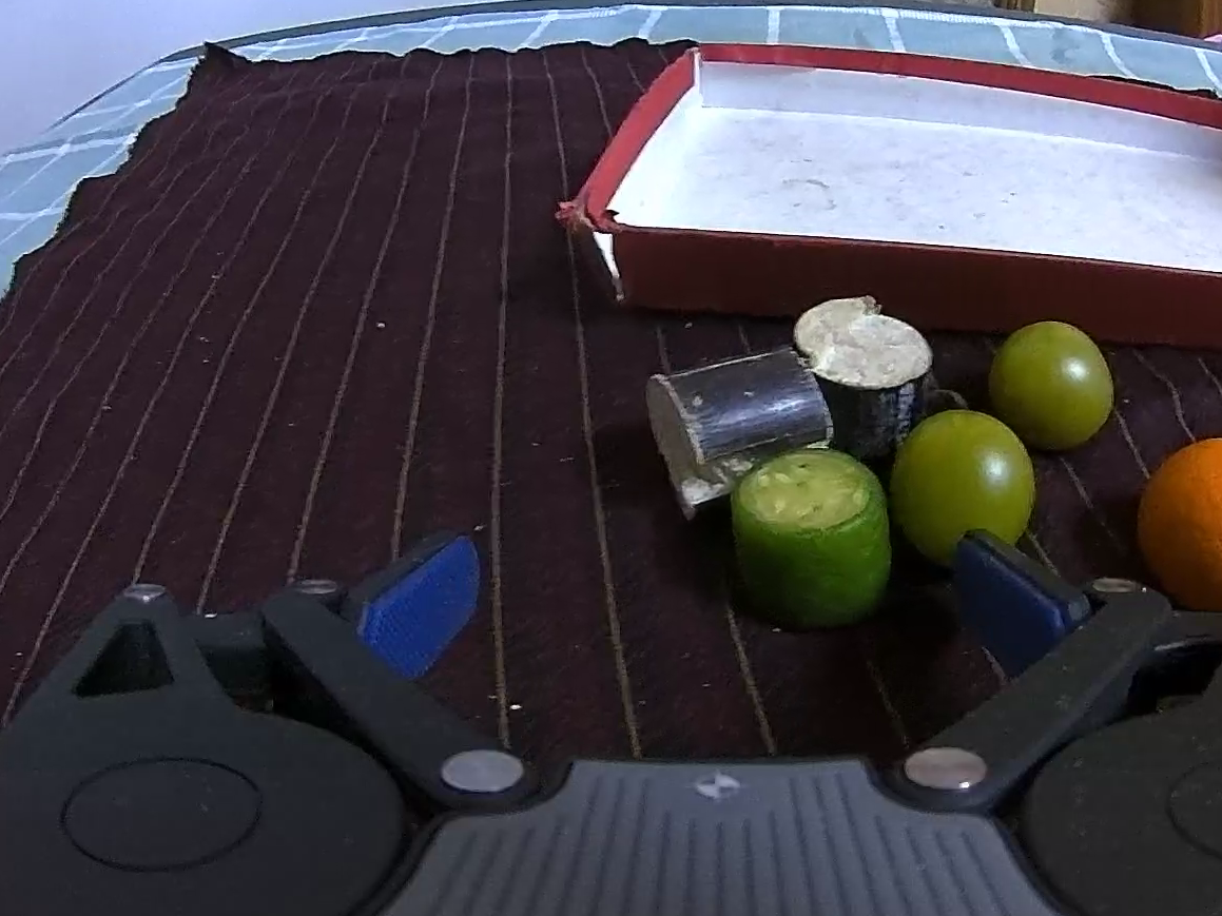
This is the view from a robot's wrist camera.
Which has the lower depth value, the shallow red tray at (1041, 303) or the green cut chunk at (811, 540)?
1. the green cut chunk 2. the shallow red tray
1
I'm about to grab the green cut chunk at (811, 540). How wide is it?
1. 0.6 inches 2. 1.2 inches 3. 0.3 inches
2
